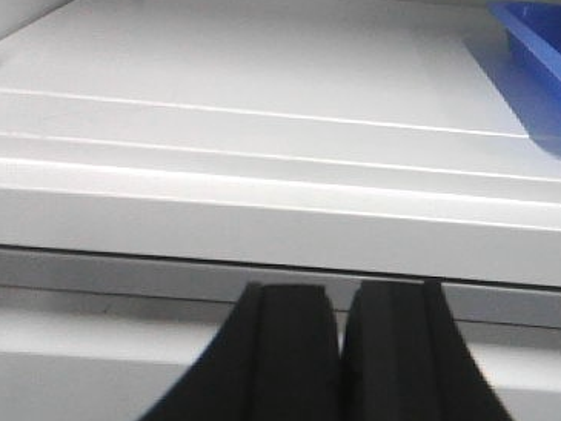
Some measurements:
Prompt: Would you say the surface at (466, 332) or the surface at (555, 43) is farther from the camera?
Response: The surface at (555, 43)

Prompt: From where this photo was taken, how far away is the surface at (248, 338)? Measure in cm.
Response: Approx. 9.8 cm

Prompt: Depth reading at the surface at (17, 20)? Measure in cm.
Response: Approx. 45.0 cm

